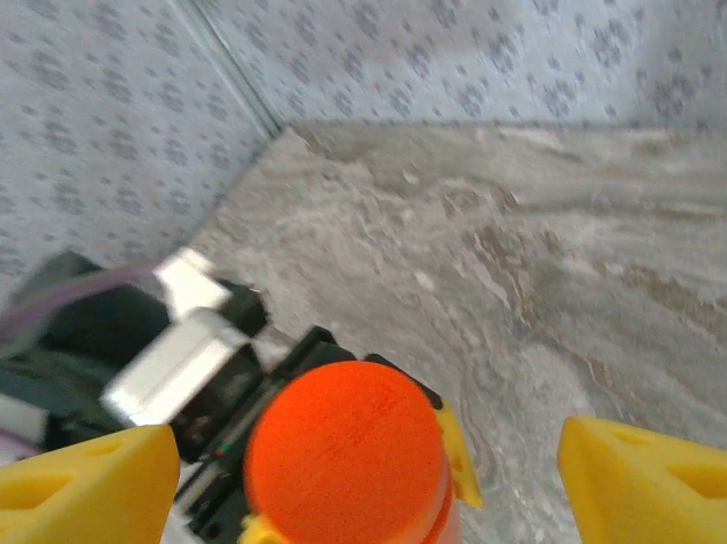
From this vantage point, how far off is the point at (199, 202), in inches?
32.4
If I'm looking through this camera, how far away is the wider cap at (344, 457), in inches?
4.2
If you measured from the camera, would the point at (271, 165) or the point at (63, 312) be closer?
point at (63, 312)
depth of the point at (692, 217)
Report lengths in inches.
16.5
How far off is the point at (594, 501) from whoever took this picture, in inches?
3.2
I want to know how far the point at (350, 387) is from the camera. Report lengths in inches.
4.7
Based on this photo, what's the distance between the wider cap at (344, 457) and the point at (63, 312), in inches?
6.0
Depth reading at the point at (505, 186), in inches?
21.3
